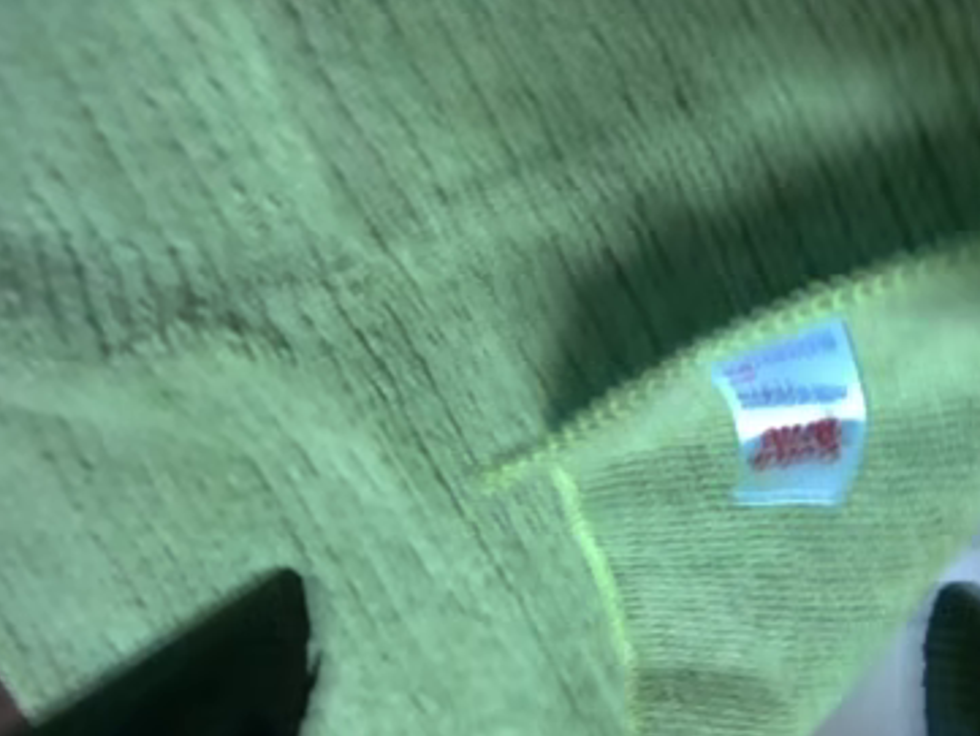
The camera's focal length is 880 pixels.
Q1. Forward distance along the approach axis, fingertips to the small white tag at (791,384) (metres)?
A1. About 0.056 metres

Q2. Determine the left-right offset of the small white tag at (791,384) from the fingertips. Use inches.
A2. Right: 1.1 inches

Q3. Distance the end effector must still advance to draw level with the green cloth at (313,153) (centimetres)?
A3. About 8.0 centimetres

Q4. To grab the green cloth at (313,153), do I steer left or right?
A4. Left

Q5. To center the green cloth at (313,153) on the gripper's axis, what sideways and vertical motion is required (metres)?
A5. Left: 0.053 metres / up: 0.035 metres

